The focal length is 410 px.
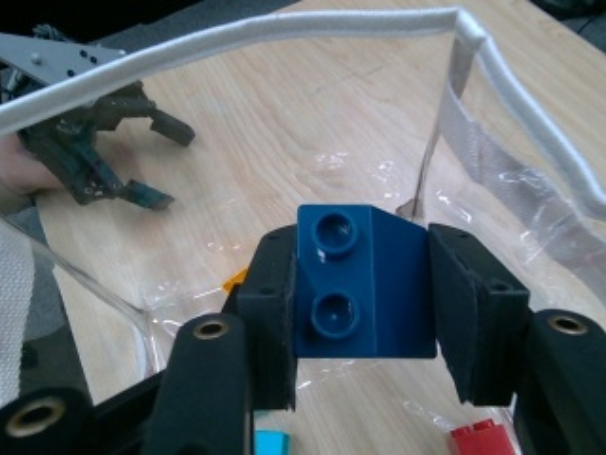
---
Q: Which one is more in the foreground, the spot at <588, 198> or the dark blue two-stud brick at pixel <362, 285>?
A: the dark blue two-stud brick at pixel <362, 285>
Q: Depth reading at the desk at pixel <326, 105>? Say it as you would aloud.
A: forty-three centimetres
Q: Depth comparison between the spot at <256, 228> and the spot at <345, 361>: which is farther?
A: the spot at <256, 228>
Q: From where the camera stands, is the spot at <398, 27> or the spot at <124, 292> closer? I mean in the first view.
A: the spot at <398, 27>
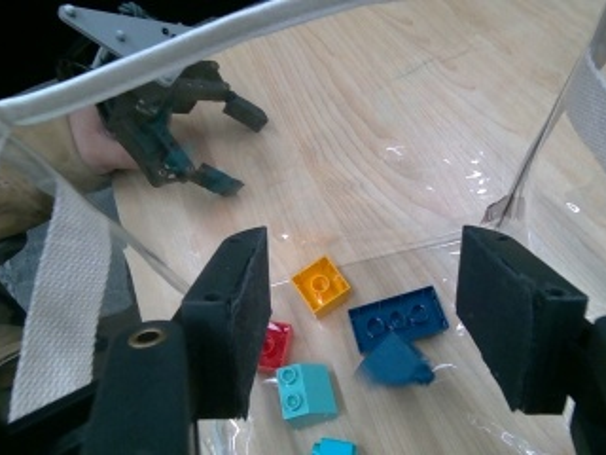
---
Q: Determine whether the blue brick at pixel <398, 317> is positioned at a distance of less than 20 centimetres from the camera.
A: no
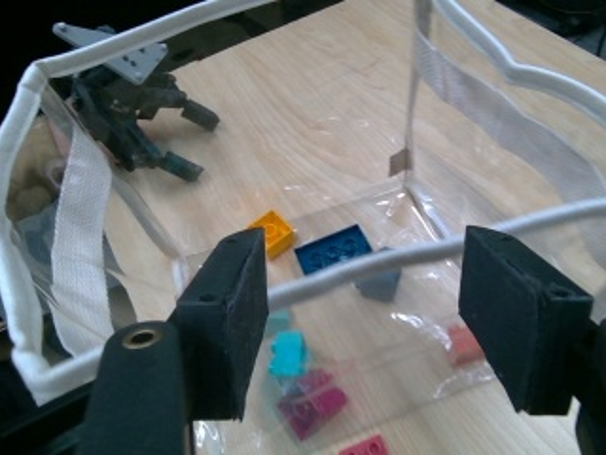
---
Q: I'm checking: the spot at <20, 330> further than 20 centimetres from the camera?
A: no
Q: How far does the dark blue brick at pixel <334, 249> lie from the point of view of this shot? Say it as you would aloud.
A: thirty-six centimetres
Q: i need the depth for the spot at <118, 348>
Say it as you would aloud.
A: six centimetres
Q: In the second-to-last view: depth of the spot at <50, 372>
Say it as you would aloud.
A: sixteen centimetres
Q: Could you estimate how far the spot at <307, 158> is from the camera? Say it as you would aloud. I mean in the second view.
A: thirty-eight centimetres
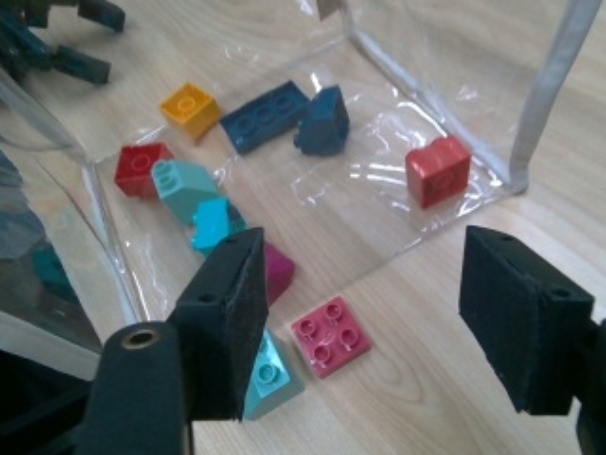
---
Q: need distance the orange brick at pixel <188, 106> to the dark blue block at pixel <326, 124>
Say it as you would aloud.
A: twelve centimetres
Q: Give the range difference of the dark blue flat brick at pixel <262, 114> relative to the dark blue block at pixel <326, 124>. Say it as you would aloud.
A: five centimetres
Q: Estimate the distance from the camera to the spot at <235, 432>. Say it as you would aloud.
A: twenty-one centimetres
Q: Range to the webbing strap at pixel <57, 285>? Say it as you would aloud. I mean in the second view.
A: seventeen centimetres
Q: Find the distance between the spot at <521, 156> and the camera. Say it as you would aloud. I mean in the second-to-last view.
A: twenty-three centimetres
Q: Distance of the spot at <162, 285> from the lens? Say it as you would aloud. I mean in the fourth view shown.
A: twenty-six centimetres
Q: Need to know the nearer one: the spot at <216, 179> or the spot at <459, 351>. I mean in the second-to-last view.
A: the spot at <459, 351>
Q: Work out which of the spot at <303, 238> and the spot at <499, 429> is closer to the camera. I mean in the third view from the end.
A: the spot at <499, 429>
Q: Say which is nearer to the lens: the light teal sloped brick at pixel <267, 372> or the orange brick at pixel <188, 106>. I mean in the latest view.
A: the light teal sloped brick
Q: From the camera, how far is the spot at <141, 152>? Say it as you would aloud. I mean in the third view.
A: forty-one centimetres
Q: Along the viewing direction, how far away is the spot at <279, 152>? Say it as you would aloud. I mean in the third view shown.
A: forty-six centimetres
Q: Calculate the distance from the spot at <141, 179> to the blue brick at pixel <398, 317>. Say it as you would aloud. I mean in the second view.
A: twenty-seven centimetres
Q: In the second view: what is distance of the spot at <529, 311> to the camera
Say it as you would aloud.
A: seven centimetres
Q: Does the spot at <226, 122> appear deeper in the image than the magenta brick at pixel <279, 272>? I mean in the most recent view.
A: yes
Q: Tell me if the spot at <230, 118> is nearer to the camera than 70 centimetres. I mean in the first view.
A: yes
